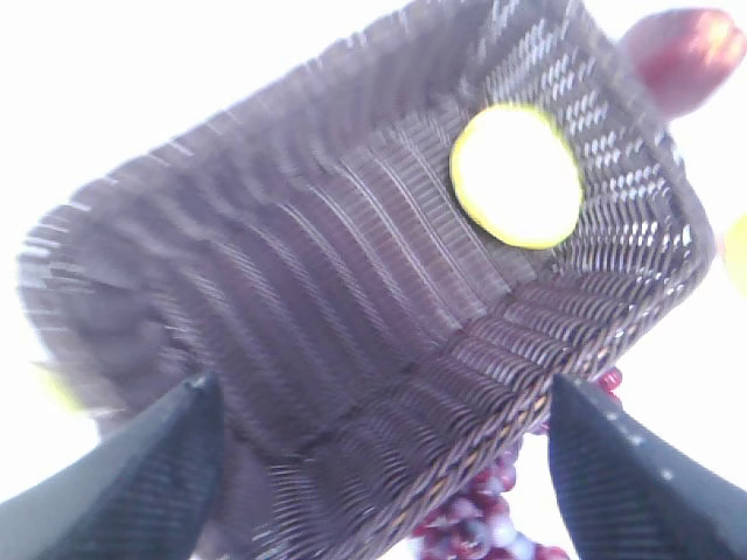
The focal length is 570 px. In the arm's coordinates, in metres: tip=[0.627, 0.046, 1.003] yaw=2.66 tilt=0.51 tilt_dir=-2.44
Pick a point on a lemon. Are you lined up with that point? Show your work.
Lemon: pixel (515, 169)
Where the gripper would land: (295, 350)
Error right in the picture ~ 0.141 m
Error up in the picture ~ 0.121 m
Picture right, in the arm's axes = (cos(yaw), sin(yaw)) = (cos(2.66), sin(2.66)) = (-0.886, 0.463)
Picture up, in the arm's axes = (-sin(yaw), cos(yaw)) = (-0.463, -0.886)
Move = error right * picture right + error up * picture up = 0.141 * (-0.886, 0.463) + 0.121 * (-0.463, -0.886) = (-0.181, -0.042) m
Goal = tip + move = (0.627, 0.046) + (-0.181, -0.042) = (0.446, 0.004) m
Length of the move = sqrt((-0.181)**2 + (-0.042)**2) = 0.186 m
Lined up (within 0.02 m)? 0.186 >= 0.02, so no
